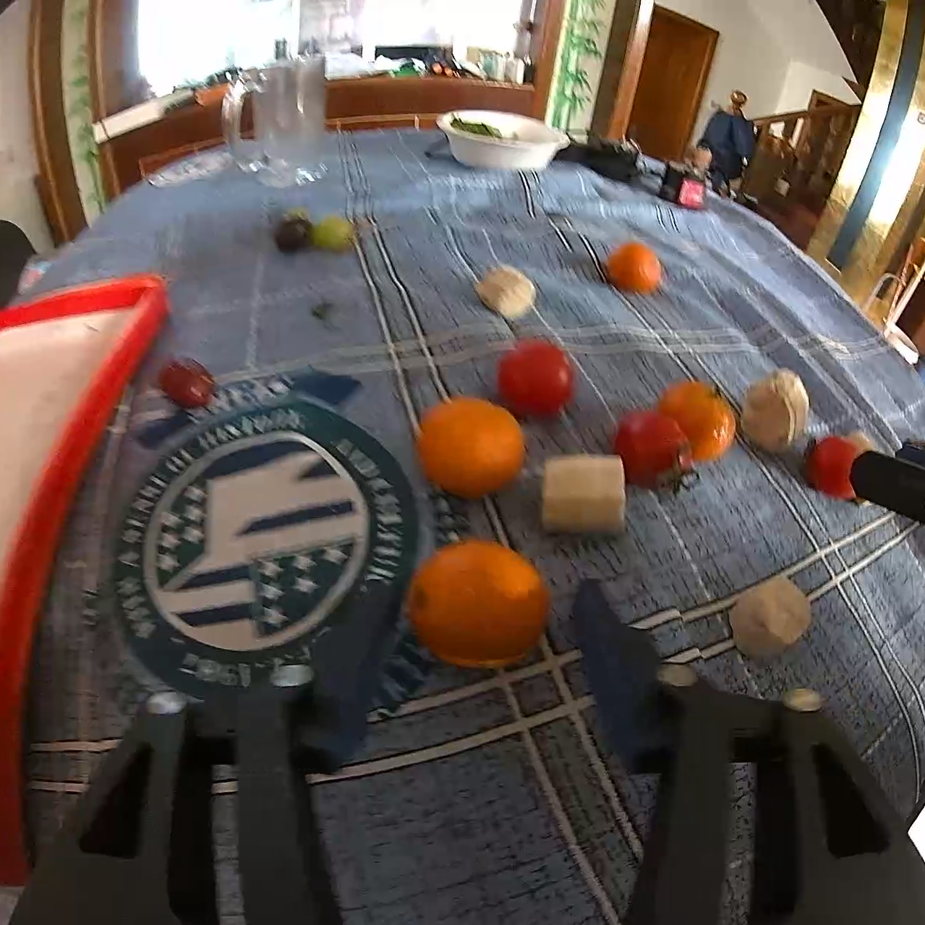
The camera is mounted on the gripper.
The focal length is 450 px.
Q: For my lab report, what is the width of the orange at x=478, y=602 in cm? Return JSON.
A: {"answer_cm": 3.5}
